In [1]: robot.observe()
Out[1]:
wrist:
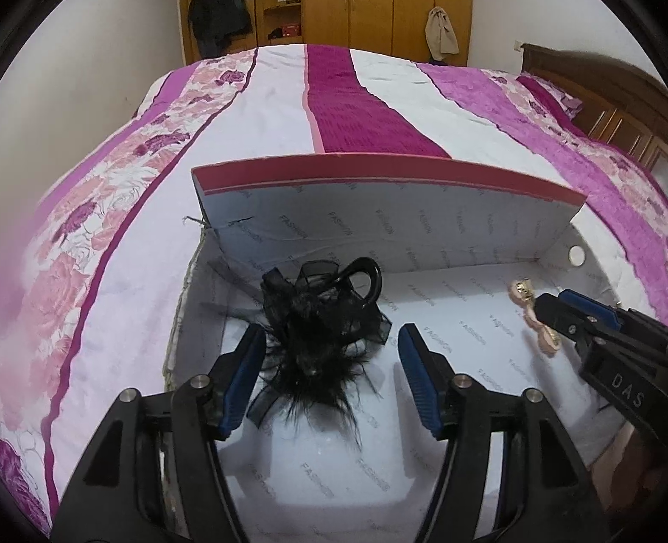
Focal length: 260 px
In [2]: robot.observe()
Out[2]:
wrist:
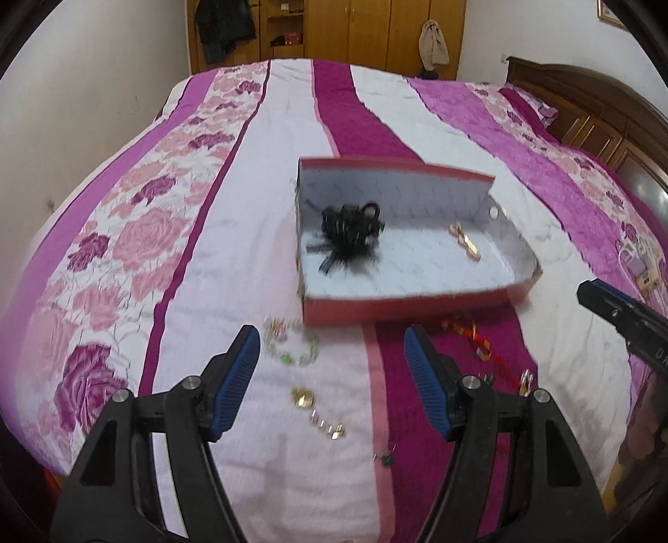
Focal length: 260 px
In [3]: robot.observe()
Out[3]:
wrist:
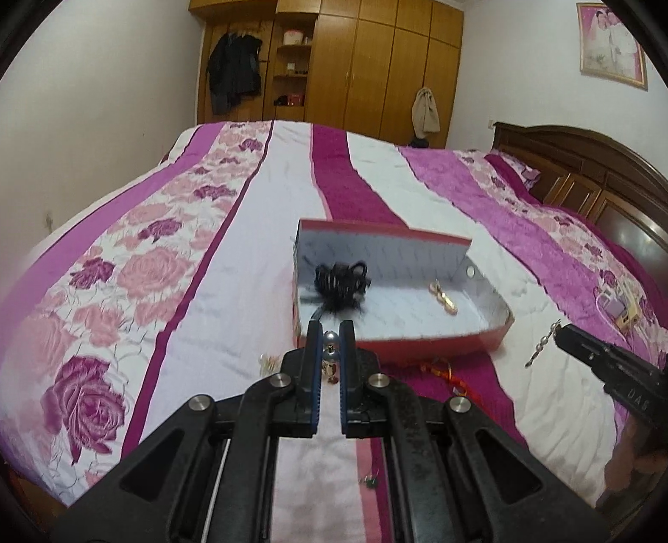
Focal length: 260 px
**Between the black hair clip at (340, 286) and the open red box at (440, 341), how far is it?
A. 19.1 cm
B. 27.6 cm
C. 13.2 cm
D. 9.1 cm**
C

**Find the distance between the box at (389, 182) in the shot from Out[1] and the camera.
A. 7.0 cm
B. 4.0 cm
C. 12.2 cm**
C

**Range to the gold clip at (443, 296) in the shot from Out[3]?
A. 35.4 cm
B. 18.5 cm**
A

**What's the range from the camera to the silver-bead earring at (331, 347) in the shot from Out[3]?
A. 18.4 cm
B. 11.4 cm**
B

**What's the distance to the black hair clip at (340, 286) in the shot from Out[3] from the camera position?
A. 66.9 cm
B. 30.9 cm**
B

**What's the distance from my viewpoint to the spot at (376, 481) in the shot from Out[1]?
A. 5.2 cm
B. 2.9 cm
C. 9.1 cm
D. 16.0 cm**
C

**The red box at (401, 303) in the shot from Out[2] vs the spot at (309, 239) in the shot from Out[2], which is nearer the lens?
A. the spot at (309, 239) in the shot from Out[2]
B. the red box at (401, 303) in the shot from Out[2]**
B

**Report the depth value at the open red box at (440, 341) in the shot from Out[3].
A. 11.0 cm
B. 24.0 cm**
B

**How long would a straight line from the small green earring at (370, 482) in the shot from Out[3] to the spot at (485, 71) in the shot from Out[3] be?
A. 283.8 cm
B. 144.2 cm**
A

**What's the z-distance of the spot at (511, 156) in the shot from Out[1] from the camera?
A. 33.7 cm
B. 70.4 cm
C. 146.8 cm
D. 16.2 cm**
A

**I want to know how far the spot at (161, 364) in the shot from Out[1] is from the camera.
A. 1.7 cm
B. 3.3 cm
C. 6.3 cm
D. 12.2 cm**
D

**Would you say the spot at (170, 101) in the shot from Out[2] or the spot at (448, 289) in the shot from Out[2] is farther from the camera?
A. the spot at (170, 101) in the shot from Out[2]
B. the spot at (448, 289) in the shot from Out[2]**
A

